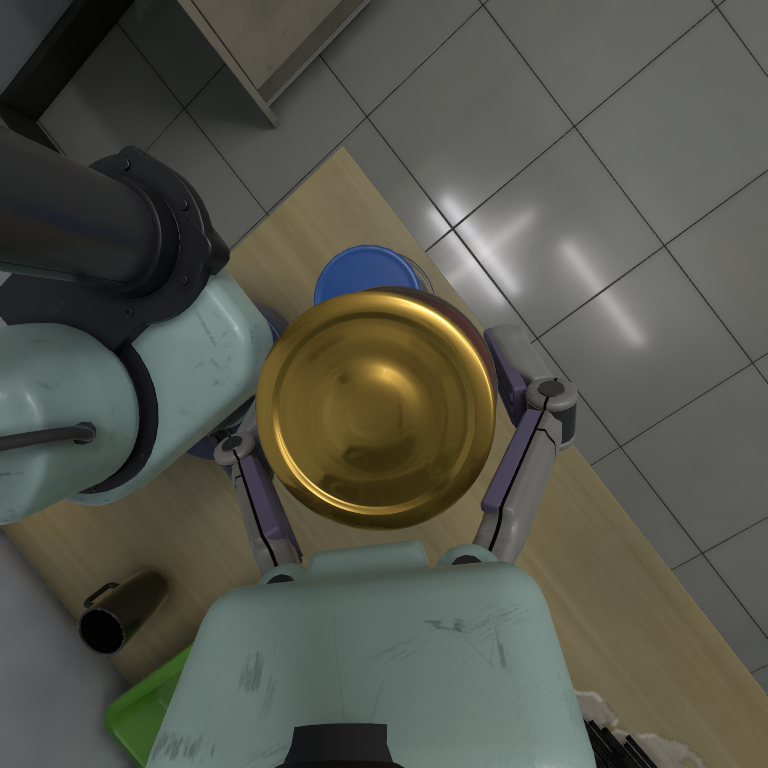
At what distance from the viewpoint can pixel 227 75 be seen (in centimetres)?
109.1

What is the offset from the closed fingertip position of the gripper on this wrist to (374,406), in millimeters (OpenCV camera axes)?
(-4, 7, -44)

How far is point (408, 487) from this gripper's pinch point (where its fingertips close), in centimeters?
5.0

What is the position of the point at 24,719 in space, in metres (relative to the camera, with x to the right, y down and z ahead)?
(-0.391, 0.365, 0.399)

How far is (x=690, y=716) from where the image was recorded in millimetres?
389

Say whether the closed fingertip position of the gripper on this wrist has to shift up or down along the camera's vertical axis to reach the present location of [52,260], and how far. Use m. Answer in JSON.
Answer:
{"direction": "up", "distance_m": 0.047}

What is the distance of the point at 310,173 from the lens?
3.593 feet

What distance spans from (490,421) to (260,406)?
5.4 cm

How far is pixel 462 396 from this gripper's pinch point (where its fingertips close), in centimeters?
4.9

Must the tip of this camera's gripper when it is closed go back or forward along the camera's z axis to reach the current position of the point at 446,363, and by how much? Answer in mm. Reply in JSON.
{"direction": "back", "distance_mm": 47}

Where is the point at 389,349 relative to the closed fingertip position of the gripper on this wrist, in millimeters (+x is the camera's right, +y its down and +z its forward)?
(-1, -6, -45)

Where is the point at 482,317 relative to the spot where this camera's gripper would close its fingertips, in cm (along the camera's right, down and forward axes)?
(28.9, -19.5, 95.3)

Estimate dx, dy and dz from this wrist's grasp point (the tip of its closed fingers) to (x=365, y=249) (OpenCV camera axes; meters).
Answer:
(-0.012, -0.074, 0.078)

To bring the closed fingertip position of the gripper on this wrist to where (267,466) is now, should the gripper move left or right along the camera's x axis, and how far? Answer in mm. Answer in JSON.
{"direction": "left", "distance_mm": 38}

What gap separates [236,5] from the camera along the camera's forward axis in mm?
742

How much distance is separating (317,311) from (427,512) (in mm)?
53

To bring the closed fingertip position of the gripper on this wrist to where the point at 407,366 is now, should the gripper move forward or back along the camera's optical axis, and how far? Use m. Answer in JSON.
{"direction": "back", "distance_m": 0.045}

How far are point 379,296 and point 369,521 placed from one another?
5.3 centimetres

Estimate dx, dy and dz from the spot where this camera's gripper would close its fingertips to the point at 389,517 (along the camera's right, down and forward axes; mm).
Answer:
(-1, 34, -42)

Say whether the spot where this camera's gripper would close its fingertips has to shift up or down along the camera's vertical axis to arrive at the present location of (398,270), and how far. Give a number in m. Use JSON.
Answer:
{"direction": "up", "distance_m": 0.062}
